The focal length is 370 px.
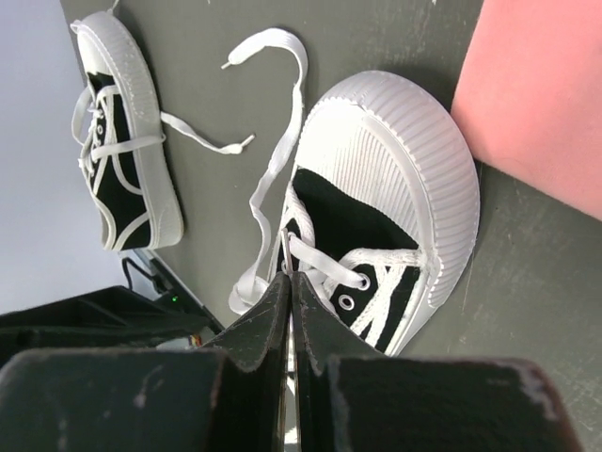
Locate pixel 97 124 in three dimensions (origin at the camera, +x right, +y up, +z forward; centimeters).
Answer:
(-19.8, 10.1, 35.5)

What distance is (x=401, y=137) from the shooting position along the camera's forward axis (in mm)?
141

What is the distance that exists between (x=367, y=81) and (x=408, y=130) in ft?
0.098

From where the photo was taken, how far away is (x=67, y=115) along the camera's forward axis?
0.606 meters

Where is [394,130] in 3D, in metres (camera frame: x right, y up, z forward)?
(0.036, 0.038, 0.141)

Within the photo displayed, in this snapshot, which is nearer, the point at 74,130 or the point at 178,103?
the point at 178,103

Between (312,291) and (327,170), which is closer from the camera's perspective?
(312,291)

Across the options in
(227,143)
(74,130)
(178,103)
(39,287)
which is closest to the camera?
(227,143)

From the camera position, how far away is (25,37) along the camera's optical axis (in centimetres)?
51.9

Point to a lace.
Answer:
[284,249]

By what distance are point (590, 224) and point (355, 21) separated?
134 mm

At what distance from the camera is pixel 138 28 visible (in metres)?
0.337

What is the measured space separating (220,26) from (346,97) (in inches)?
5.89

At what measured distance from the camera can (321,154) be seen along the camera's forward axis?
171 millimetres

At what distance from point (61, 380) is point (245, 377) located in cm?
1.8

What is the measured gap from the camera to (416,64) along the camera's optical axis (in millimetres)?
162

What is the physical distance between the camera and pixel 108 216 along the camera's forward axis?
0.375m

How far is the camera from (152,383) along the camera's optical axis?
32 millimetres
